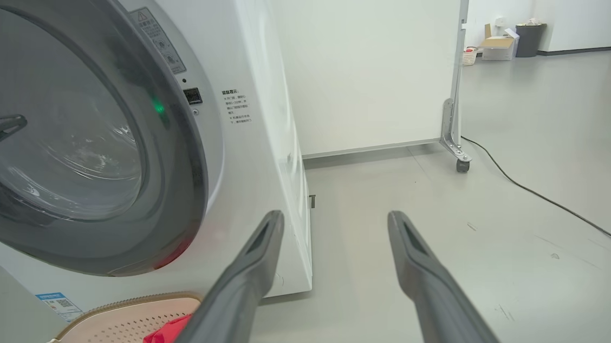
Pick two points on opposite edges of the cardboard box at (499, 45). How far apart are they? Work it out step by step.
Actual span ~ 30.2 cm
Opposite edges: (483, 41), (516, 49)
Span in the image = sqrt((516 - 483)**2 + (49 - 41)**2) = 34 px
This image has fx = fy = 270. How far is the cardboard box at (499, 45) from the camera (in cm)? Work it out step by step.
Distance from the camera = focal length * actual span / span in the image = 270 * 30.2 / 34 = 239.8 cm
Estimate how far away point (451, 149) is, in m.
0.961
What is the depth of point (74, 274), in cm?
47.3
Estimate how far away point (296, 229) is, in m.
0.474
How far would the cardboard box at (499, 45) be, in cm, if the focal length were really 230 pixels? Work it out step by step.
Distance from the camera = focal length * actual span / span in the image = 230 * 30.2 / 34 = 204.3 cm
